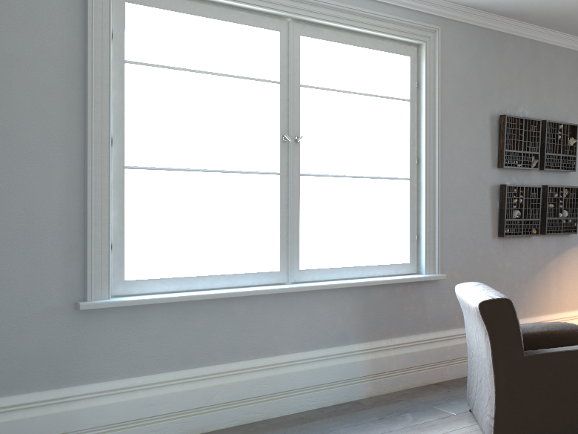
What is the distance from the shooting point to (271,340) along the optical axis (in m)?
3.96

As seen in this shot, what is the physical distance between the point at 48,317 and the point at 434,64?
10.3ft

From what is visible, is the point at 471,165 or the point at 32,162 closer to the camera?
the point at 32,162

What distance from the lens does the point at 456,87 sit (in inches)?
193

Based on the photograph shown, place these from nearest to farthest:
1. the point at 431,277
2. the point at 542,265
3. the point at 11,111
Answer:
the point at 11,111 < the point at 431,277 < the point at 542,265

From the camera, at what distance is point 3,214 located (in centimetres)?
307

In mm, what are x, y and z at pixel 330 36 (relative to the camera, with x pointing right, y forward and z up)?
(266, 4249, 1167)

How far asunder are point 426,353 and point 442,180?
4.10 feet

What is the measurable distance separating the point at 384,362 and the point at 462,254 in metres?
1.09

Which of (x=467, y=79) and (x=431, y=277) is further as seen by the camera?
(x=467, y=79)

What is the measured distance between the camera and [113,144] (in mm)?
3413

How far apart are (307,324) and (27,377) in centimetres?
169

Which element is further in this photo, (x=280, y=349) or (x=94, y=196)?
(x=280, y=349)

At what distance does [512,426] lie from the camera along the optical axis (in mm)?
3336

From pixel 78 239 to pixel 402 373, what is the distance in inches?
95.5

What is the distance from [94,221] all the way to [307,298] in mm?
1452

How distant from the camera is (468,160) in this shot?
4991 mm

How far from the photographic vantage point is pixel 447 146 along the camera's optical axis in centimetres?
486

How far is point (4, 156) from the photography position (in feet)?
10.1

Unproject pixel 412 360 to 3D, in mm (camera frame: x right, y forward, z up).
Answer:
(858, 4592, -1000)

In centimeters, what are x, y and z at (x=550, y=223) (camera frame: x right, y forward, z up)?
(218, 550, -6)

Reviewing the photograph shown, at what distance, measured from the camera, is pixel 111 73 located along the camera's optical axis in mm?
3426

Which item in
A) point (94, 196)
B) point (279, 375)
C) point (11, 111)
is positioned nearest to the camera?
point (11, 111)
